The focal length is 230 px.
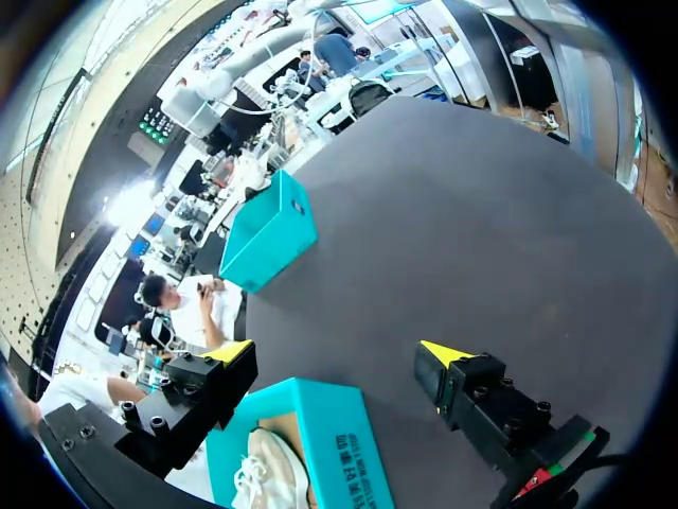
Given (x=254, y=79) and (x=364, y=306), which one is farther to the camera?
(x=254, y=79)

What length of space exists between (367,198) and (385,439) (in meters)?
0.54

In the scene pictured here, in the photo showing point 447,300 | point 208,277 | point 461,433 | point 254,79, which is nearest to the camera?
point 461,433

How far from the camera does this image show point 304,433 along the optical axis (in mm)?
190

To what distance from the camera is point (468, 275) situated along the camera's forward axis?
30.8 centimetres

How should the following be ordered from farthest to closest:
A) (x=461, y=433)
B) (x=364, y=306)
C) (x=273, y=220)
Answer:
1. (x=273, y=220)
2. (x=364, y=306)
3. (x=461, y=433)

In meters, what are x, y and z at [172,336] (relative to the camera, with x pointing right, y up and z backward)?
(-3.002, -1.400, -3.106)

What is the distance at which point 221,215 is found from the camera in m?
2.37

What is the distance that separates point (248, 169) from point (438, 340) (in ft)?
2.04

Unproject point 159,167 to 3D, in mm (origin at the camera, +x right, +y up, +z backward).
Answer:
(-5114, 2679, -4540)

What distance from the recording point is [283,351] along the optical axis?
0.48 metres

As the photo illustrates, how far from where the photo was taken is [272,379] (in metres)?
0.46

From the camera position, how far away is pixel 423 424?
0.23 m

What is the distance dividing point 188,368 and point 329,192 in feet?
2.37

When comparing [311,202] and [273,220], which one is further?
[311,202]

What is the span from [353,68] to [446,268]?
235.9cm

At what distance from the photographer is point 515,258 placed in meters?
0.26

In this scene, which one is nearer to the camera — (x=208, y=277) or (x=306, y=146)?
(x=208, y=277)

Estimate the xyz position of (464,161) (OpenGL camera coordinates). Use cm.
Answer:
(29.4, 22.5, -41.9)

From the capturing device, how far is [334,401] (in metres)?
0.26

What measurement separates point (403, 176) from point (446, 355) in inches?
20.96

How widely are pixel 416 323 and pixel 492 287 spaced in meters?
0.13

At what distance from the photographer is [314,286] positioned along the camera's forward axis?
53.2 cm
